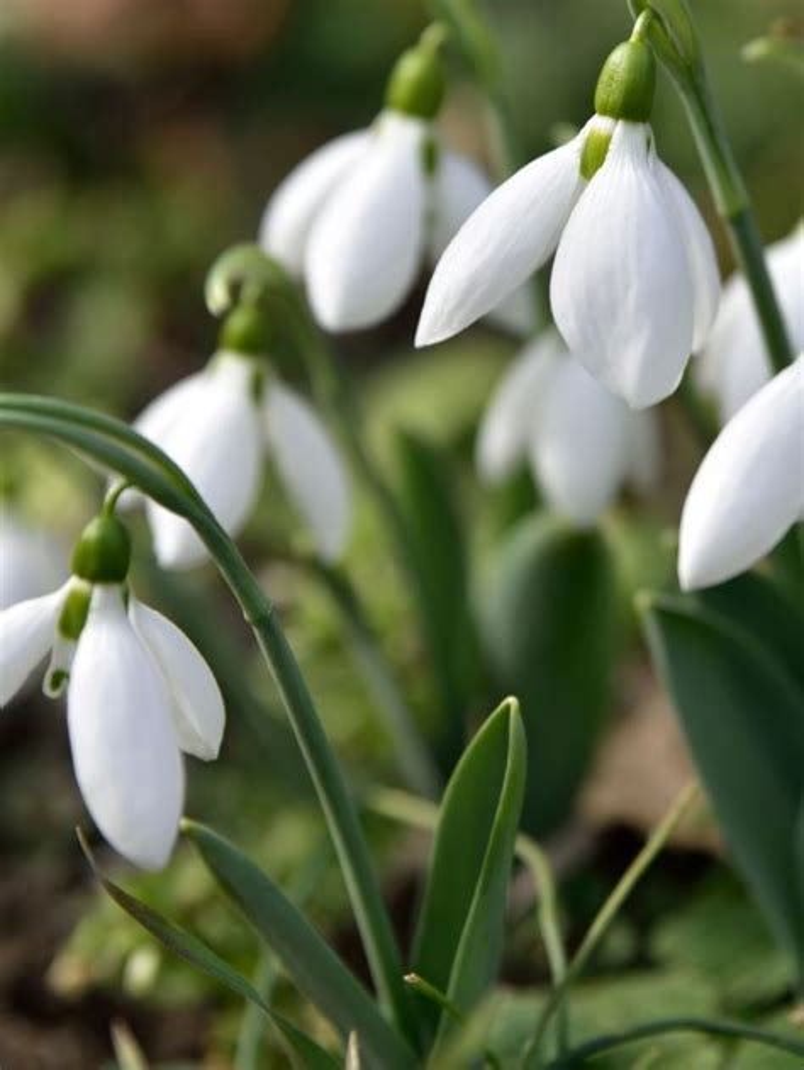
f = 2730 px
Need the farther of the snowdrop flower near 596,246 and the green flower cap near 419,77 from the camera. the green flower cap
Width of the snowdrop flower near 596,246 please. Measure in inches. 1.0 inches
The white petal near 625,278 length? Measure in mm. 23 millimeters
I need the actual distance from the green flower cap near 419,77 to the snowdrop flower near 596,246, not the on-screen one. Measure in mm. 70 millimeters
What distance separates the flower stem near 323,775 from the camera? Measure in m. 0.241 meters
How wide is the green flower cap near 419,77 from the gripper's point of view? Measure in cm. 0.6 centimeters
